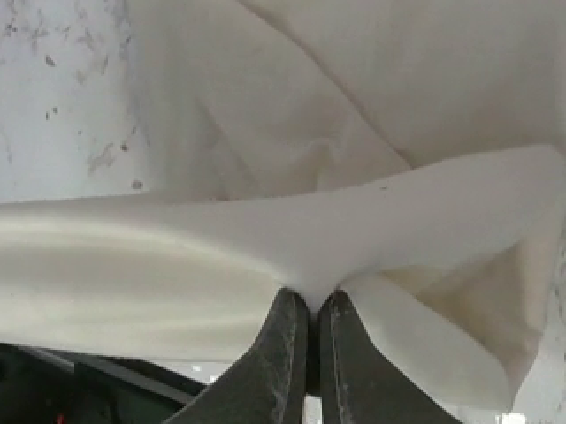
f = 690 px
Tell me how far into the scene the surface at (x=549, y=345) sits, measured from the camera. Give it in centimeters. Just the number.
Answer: 30.7
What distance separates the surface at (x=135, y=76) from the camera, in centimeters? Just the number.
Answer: 42.1
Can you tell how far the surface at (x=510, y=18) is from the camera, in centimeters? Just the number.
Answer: 26.5
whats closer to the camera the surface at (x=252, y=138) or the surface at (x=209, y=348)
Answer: surface at (x=209, y=348)
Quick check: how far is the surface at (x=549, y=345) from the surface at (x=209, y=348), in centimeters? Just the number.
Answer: 19.0
